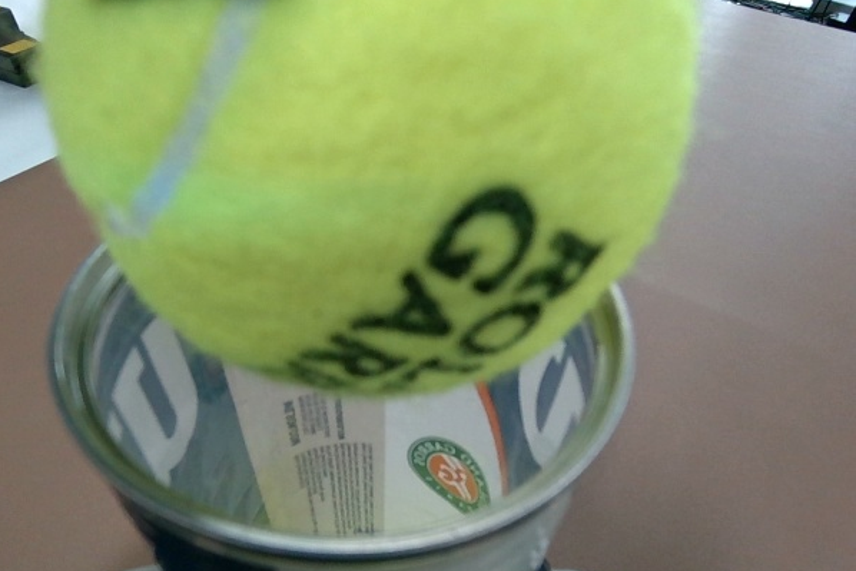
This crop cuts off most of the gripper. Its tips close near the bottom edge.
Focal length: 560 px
Distance from the fingertips to the ball located at (370, 179): 13.4 centimetres.
